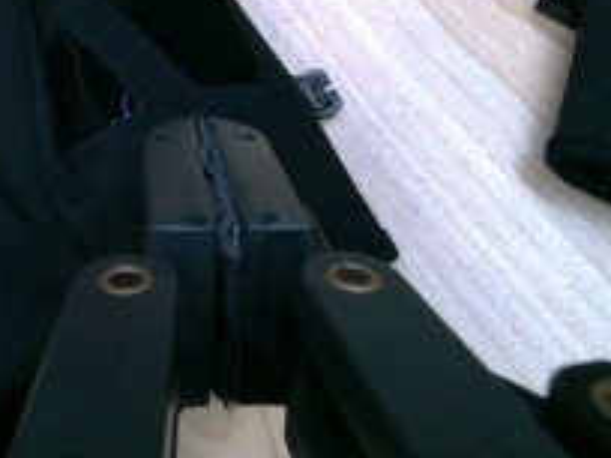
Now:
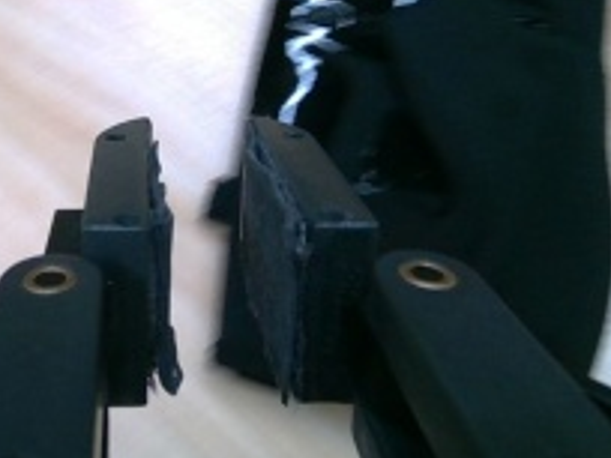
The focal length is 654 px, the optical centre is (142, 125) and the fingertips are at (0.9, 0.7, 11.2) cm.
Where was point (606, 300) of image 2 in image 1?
out of view
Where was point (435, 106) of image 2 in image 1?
out of view
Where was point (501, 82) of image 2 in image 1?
out of view
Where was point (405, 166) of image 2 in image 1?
out of view
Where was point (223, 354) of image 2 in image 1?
[551, 156]
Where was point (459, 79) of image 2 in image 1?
out of view
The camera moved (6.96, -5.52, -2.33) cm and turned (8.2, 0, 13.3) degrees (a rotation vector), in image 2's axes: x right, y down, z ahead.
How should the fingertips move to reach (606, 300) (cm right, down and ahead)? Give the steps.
Match in image 1: out of view, so can't triangulate
Depth ≈ 15.7 cm
Right of the camera ≈ 11.3 cm
Down from the camera ≈ 4.3 cm
Offset = (right, down, depth) − fingertips = (11.3, 4.3, 15.7) − (0.9, 0.7, 11.2) = (10.4, 3.6, 4.5) cm
Between the fingers? no
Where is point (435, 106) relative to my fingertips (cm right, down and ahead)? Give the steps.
Match in image 1: out of view, so can't triangulate
Depth ≈ 18.0 cm
Right of the camera = (x − centre x) × depth ÷ focal length = (435 − 142) × 18.0 ÷ 654 = 8.1 cm
Down from the camera = (y − centre y) × depth ÷ focal length = (106 − 125) × 18.0 ÷ 654 = -0.5 cm
Offset = (right, down, depth) − fingertips = (8.1, -0.5, 18.0) − (0.9, 0.7, 11.2) = (7.2, -1.2, 6.8) cm
Between the fingers? no
